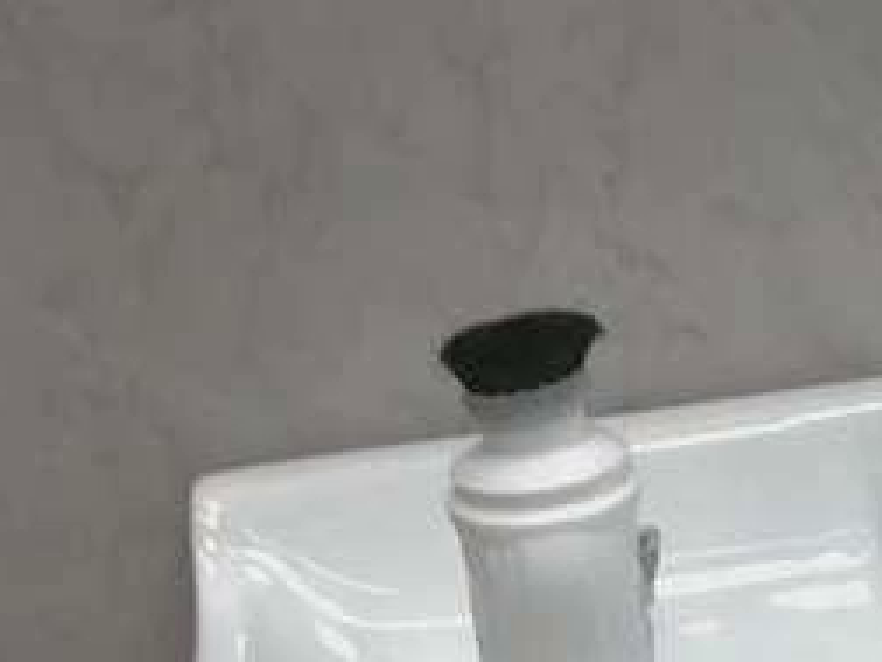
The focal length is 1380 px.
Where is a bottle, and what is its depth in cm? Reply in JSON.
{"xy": [565, 604], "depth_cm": 27.1}
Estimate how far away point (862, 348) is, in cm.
46.4
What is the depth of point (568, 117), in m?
0.42
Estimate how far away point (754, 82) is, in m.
0.43
